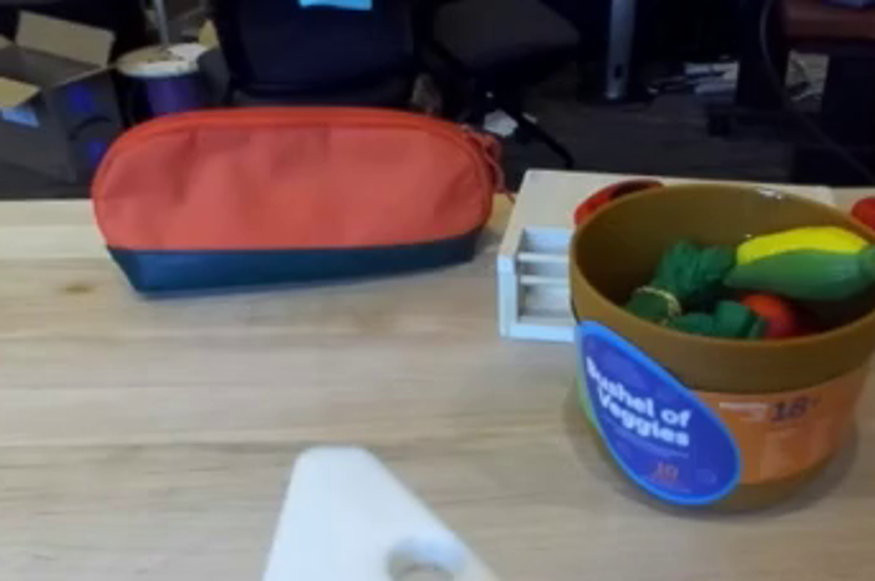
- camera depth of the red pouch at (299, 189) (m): 0.550
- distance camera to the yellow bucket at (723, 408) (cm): 36.4
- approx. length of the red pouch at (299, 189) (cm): 24.4
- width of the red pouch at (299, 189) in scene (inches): 4.1
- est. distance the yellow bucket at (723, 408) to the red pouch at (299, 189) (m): 0.301
